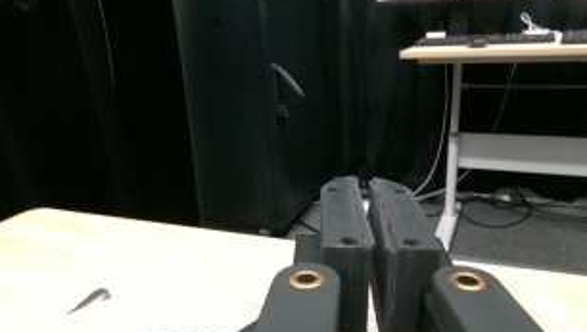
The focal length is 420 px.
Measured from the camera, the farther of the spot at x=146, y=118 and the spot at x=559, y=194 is the spot at x=559, y=194.
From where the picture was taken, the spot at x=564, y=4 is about 1.5 meters away.
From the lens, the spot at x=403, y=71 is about 1.8 meters away.
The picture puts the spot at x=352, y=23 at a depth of 1.9 meters.
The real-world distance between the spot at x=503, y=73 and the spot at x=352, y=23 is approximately 0.7 meters.
